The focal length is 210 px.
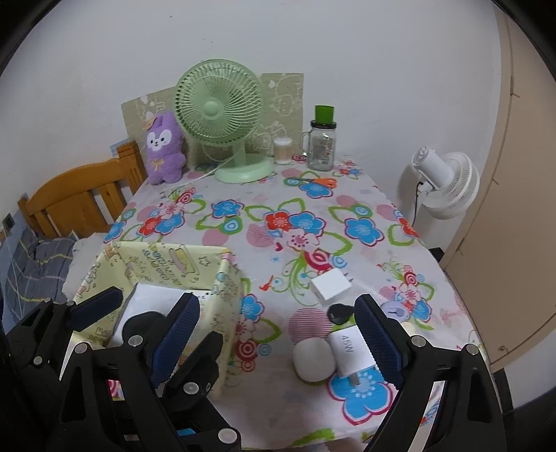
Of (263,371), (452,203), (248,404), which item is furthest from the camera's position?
(452,203)

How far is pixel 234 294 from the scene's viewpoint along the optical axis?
239mm

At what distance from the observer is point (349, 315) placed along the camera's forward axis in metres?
0.26

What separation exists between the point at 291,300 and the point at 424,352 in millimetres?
236

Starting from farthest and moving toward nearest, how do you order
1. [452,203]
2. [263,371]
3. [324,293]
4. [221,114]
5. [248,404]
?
[452,203] > [221,114] > [324,293] > [263,371] > [248,404]

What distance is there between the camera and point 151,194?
537 millimetres

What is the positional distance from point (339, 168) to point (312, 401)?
58.2 cm

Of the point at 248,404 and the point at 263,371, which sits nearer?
the point at 248,404

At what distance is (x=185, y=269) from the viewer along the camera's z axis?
254 mm

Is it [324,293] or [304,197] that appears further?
[304,197]

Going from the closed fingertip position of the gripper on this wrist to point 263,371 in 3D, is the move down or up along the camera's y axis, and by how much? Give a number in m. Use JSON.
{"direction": "down", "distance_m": 0.118}

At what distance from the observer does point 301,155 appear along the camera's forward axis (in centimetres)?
67.0

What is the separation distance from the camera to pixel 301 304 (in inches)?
11.17

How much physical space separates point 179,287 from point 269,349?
5.92 inches

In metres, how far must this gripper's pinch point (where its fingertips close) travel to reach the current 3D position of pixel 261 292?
0.18

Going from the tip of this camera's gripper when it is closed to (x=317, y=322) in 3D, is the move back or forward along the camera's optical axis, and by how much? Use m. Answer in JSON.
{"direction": "forward", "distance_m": 0.130}

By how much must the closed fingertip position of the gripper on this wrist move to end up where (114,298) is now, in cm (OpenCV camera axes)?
(-12.9, 1.1, 0.0)

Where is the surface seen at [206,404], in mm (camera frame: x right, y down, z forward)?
(-29, 69, 66)

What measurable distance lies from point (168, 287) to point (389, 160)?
832 mm

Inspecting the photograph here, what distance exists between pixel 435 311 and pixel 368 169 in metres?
0.63

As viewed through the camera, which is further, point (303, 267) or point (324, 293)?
point (303, 267)

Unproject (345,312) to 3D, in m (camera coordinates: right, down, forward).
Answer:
(0.093, 0.099, 0.265)

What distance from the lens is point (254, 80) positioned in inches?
13.65

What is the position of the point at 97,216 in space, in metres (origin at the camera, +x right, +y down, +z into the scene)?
(-0.769, -0.096, 0.680)

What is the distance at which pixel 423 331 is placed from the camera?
8.89 inches

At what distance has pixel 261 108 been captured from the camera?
393mm

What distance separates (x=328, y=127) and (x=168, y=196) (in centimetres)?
46.1
